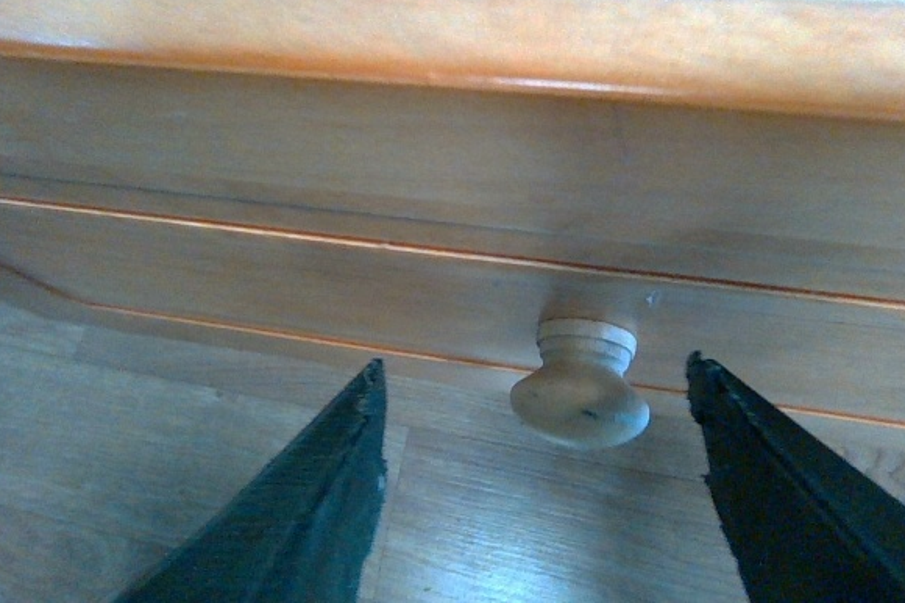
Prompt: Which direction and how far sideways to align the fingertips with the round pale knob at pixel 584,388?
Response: Right: 0.009 meters.

